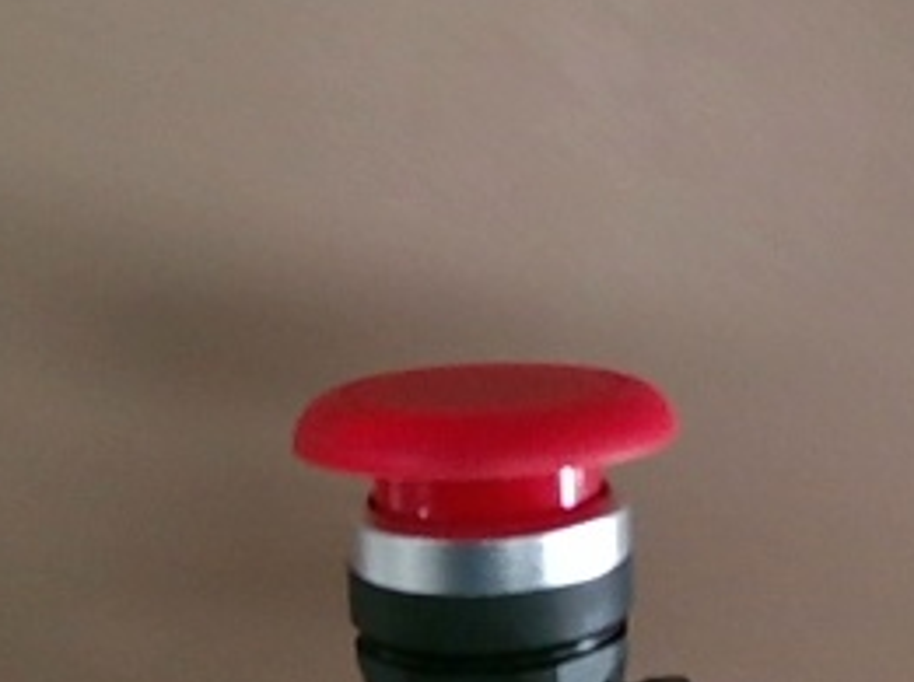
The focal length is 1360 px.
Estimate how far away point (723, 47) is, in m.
0.387
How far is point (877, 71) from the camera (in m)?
0.392
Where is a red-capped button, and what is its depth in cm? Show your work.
Location: (495, 445)
Opposite edges: (295, 451), (656, 451)
Size in the image = 656 - 295 = 361 px
True size ≈ 3.7 cm
Distance from the camera = focal length * true size / size in the image = 1360 * 3.7 / 361 = 13.9 cm
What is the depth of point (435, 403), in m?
0.141
